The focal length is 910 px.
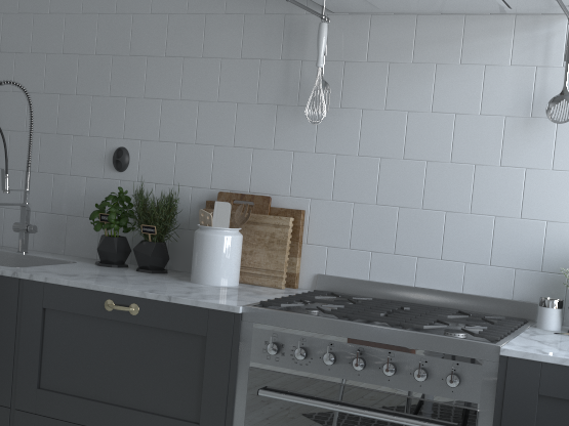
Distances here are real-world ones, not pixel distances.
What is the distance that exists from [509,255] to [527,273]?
3.3 inches

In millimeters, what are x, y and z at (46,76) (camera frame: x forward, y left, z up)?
(3809, 1000, 575)

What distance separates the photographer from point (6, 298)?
3119mm

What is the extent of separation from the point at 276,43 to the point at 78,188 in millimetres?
1043

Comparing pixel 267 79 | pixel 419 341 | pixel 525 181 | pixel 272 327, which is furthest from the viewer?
pixel 267 79

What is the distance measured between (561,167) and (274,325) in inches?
42.3

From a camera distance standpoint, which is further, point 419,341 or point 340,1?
point 340,1

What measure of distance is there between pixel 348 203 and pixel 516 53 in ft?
2.51

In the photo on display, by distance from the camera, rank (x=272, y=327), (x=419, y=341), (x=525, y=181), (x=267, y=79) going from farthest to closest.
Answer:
(x=267, y=79), (x=525, y=181), (x=272, y=327), (x=419, y=341)

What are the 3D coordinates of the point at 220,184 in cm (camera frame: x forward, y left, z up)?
(347, 24, 11)

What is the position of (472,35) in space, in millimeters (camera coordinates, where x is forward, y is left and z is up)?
(3085, -630, 597)

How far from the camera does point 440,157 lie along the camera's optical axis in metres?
3.13

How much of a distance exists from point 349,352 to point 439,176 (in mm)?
811

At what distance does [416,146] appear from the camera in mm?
3162

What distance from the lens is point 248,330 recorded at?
2.75 meters

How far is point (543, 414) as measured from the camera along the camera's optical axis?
2398 millimetres

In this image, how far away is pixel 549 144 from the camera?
9.78 ft

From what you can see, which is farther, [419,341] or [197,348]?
[197,348]

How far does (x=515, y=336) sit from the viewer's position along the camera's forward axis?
8.65ft

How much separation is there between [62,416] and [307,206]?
1132mm

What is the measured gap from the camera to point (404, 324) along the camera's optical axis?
2.63 meters

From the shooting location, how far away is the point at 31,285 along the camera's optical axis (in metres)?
3.07

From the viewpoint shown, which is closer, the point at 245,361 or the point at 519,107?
the point at 245,361
